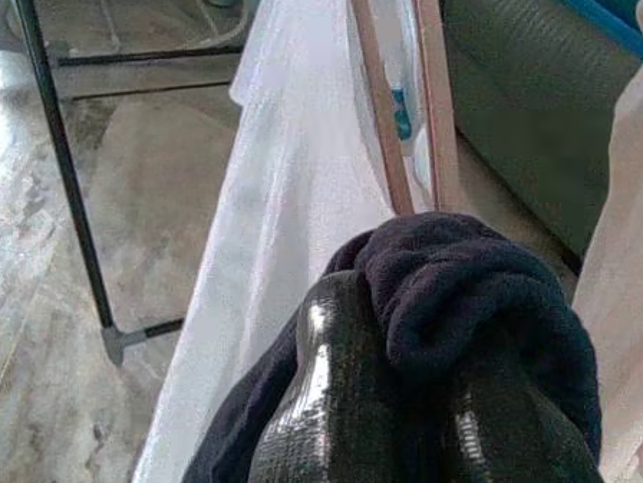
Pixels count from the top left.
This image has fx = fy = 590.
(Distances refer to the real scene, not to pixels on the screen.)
| Euclidean point (25, 266)–point (39, 189) | 6.8 in |
| point (490, 368) z distance from camera | 2.5 in |
| estimated depth of point (518, 383) | 2.5 in |
| measured distance point (530, 3) to point (518, 383) | 45.1 in |
| closer one (point (39, 189), point (68, 456)) | point (68, 456) |
| point (530, 3) depth from viewpoint | 41.5 in |
| point (25, 266) or point (376, 437) farther away | point (25, 266) |
| point (376, 437) to point (490, 368) straight line | 0.6 in |
